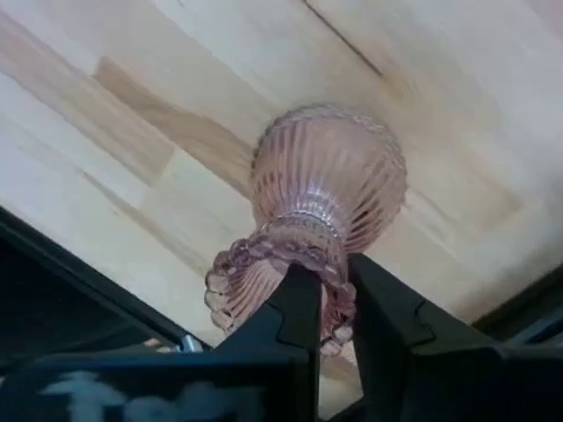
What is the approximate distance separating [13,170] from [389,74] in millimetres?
187

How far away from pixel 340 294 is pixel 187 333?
164mm

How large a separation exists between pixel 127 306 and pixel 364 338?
17.1 cm

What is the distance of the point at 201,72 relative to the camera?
159 millimetres

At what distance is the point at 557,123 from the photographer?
0.142 meters

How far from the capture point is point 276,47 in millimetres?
149

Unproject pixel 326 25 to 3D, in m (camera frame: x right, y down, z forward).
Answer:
(0.017, -0.070, 0.142)

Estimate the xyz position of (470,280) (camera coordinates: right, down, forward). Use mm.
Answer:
(92, 34, 180)

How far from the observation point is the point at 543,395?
0.034 meters

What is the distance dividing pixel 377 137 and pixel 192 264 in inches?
4.63

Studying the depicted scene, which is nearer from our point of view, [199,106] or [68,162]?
[199,106]

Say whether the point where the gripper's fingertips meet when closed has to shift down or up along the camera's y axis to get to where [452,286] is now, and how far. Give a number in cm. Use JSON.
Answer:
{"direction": "down", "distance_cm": 2.0}

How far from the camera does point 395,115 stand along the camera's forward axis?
152 mm

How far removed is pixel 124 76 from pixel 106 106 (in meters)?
0.017

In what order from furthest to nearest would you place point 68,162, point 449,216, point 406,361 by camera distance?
point 68,162 > point 449,216 > point 406,361

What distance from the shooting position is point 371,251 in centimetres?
18.2

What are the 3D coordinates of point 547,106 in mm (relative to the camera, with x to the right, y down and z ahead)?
(103, -41, 140)

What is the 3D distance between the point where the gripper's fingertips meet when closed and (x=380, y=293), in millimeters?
30

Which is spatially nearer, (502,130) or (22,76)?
(502,130)

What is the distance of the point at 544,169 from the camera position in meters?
0.150

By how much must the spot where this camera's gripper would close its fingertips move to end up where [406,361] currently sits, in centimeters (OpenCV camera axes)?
(0.4, 0.8, -4.4)

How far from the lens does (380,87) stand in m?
0.149

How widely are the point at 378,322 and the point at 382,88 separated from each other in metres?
0.103

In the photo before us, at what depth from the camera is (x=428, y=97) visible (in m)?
0.147

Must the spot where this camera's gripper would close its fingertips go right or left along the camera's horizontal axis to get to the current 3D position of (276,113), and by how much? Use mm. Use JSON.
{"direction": "left", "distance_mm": 19}

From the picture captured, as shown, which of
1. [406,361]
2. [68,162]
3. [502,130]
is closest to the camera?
[406,361]

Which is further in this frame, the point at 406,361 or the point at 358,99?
the point at 358,99
